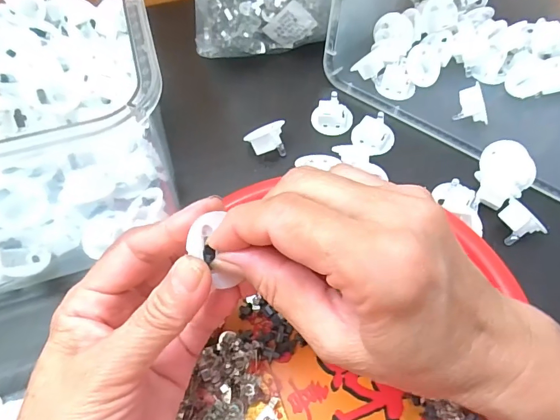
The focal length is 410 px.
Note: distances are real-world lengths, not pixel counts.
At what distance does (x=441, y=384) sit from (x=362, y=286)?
0.057 meters

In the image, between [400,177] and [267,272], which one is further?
[400,177]

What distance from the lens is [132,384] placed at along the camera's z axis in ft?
0.540

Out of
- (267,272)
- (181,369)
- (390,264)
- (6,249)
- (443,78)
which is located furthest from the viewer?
(443,78)

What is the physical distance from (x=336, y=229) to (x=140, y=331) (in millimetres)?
89

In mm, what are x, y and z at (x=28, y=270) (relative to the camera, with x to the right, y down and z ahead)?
(-152, 37, 264)

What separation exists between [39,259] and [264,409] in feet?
0.544

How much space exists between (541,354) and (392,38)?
0.274 meters

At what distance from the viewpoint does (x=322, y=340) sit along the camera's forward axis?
15.6 cm

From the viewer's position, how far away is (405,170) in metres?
0.311

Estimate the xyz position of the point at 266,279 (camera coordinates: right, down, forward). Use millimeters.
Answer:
(-5, 28, 165)

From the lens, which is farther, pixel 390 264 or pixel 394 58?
pixel 394 58

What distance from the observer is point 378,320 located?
0.133 meters

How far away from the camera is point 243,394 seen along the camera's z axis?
9.22 inches

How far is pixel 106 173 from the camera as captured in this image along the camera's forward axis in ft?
0.957

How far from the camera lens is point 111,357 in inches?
6.32

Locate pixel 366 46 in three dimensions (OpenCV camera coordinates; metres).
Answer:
(0.075, -0.140, 0.349)

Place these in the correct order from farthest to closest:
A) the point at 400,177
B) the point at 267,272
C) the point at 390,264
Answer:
1. the point at 400,177
2. the point at 267,272
3. the point at 390,264

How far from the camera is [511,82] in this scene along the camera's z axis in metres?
0.335

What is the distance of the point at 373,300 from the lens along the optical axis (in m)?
0.128

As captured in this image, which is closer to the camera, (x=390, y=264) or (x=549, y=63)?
(x=390, y=264)

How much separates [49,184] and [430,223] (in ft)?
0.825

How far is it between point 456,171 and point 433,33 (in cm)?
13.2
